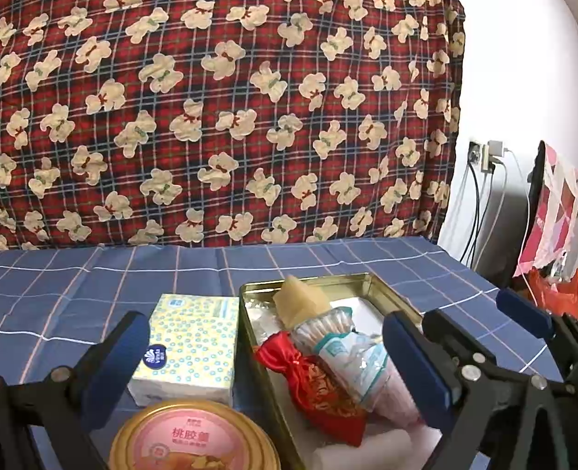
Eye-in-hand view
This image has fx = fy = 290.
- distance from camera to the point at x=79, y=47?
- 308 mm.
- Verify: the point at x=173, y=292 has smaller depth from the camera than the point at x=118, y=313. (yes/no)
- No.
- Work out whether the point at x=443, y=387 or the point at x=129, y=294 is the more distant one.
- The point at x=129, y=294.
